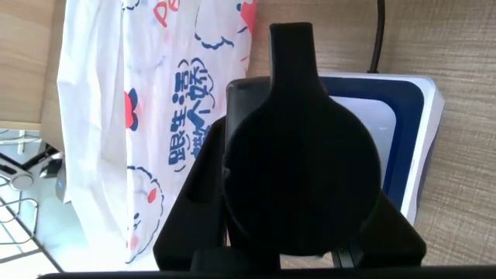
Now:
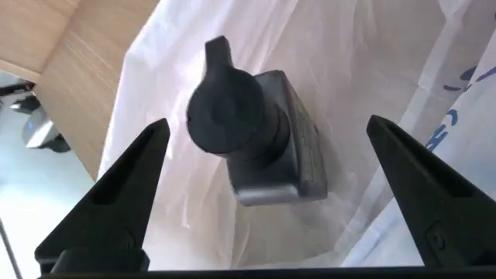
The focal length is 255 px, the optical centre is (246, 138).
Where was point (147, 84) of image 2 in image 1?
[76, 81]
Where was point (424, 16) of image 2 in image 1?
out of view
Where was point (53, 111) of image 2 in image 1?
[55, 142]
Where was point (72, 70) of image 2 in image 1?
[57, 109]
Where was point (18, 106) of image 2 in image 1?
[46, 173]
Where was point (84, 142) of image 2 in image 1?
hidden
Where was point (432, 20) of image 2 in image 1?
out of view
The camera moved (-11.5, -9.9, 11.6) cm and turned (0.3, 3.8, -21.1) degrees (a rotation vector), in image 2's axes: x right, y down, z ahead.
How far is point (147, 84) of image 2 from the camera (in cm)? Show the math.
Same point in image 1: (76, 81)
Lens distortion: small
Without the rotation = (76, 81) rotated by (-0.3, -3.8, 21.1) degrees = (85, 17)
Parallax in y = 17 - 84 = -67 px
Pixels from centre = 17 - 138 = -121 px
Depth = (focal length * move down - pixels from centre * move ahead) / parallax = (255 * (-9.9) - (-121) * 11.6) / (-67) = (-2524.5 - (-1403.6)) / (-67) = -1120.9 / (-67) = 16.7 cm
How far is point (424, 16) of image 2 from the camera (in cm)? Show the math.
Same point in image 1: out of view, so can't triangulate
Estimated depth ≈ 16.8 cm
